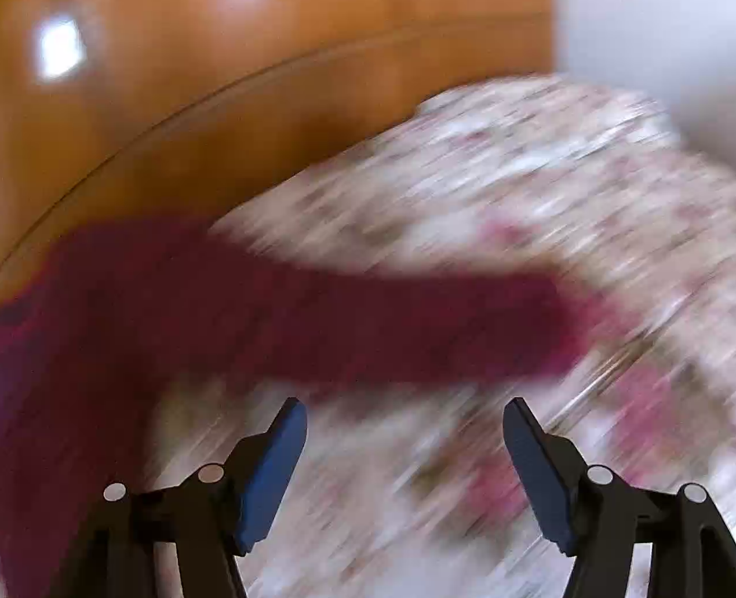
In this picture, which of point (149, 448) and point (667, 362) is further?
point (149, 448)

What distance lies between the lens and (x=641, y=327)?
205 mm

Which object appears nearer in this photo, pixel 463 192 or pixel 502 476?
pixel 502 476

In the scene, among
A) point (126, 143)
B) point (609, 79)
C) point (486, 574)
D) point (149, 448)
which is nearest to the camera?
point (486, 574)

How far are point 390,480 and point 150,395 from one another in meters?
0.22

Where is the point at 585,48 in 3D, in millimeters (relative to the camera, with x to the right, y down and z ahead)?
(442, -550, 520)

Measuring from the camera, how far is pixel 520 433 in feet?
0.31

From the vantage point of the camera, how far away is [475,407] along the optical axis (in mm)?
201

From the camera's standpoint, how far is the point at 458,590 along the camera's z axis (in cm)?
13.4

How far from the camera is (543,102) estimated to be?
0.39 meters

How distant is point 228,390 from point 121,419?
4.28 inches

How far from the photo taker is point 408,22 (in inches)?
15.71

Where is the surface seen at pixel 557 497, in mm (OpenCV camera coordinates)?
(44, 46, 66)

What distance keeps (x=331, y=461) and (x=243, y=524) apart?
14.1 centimetres

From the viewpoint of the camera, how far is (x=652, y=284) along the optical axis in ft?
0.74

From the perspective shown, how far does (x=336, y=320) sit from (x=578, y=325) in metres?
0.18

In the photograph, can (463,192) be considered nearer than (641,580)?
No

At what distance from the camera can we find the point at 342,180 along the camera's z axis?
39.2cm

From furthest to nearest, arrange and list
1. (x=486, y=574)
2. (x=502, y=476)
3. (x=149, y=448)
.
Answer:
1. (x=149, y=448)
2. (x=502, y=476)
3. (x=486, y=574)

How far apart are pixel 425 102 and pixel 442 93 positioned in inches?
1.23

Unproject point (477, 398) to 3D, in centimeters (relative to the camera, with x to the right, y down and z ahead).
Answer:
(6.6, 6.0, 20.4)

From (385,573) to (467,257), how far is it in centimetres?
23.6

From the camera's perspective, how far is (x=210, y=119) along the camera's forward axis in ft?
1.22
